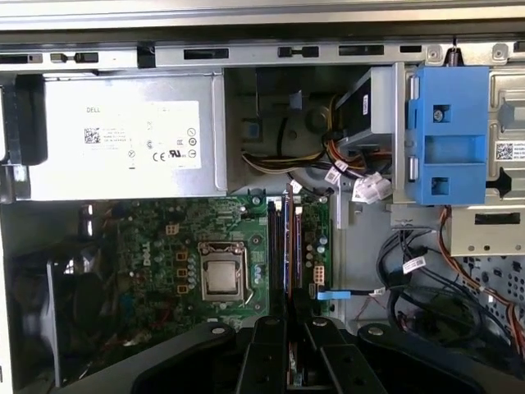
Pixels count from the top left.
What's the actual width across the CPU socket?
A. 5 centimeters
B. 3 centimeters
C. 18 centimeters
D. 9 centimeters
A
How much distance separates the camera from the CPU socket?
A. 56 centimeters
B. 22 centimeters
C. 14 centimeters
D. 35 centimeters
D
